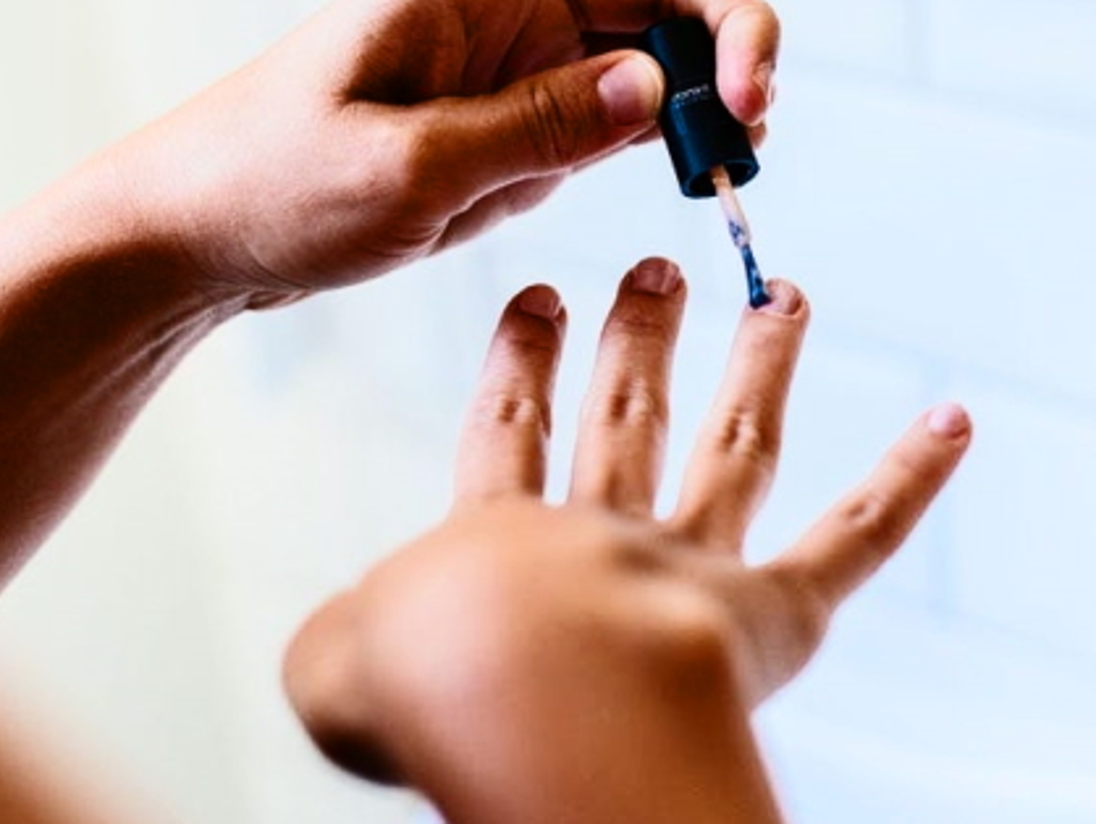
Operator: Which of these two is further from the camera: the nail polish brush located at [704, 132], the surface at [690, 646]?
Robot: nail polish brush located at [704, 132]
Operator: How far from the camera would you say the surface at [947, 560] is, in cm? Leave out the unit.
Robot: 95
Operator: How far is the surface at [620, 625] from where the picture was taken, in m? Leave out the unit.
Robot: 0.55
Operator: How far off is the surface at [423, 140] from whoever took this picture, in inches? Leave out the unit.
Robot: 27
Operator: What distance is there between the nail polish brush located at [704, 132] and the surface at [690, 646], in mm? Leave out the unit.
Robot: 155
